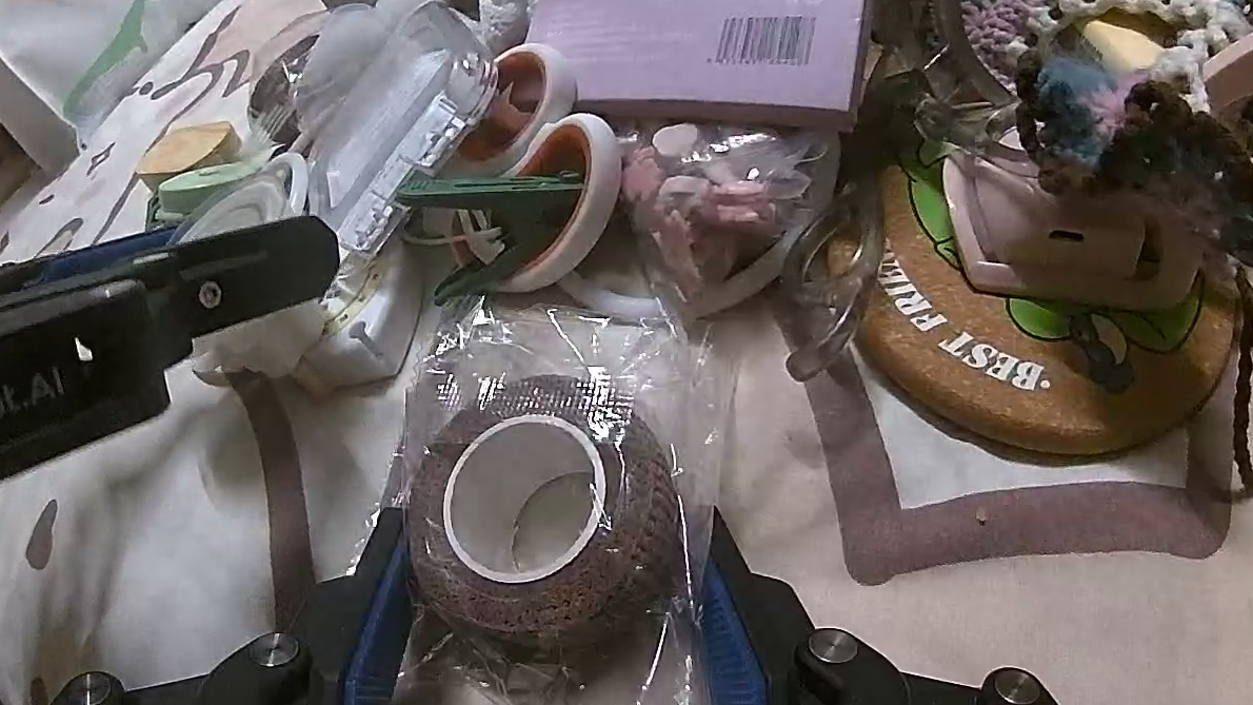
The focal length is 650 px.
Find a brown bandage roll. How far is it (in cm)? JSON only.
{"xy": [583, 583], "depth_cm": 9.4}
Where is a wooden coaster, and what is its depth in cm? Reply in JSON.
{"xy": [1028, 373], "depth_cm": 9.1}
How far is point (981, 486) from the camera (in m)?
0.09
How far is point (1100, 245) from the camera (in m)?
0.08
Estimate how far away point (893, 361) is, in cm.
10.7
